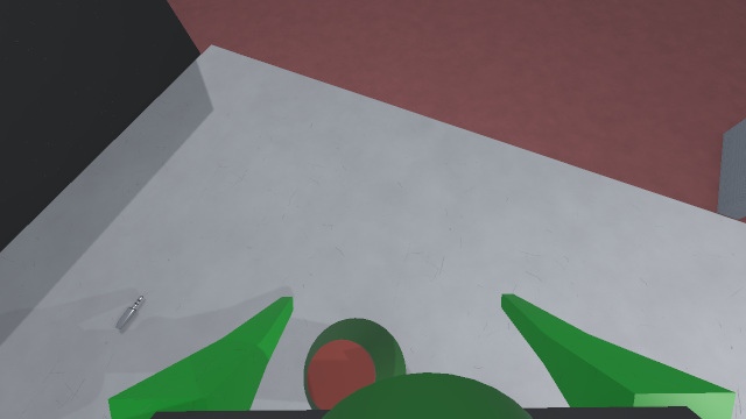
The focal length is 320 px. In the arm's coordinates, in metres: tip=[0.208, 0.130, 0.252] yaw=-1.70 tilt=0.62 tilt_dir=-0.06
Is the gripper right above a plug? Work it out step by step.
Plug: at (127, 314)
Where the gripper would land if lowered straight down: (396, 329)
Offset right in the picture ≈ -0.273 m
Offset up in the picture ≈ 0.019 m
Picture right, in the arm's axes = (cos(yaw), sin(yaw)) = (cos(-1.70), sin(-1.70)) = (-0.129, -0.992)
Picture up, in the arm's axes = (-sin(yaw), cos(yaw)) = (0.992, -0.129)
Move = offset right × picture right + offset up × picture up = -0.273 × (-0.129, -0.992) + 0.019 × (0.992, -0.129) = (0.054, 0.268) m
Target = tip + move = (0.208, 0.130) + (0.054, 0.268) = (0.262, 0.398) m
Distance to move = √(0.054² + 0.268²) = 0.273 m
Lined up (within 0.02 m)? 0.273 ≥ 0.02, so no
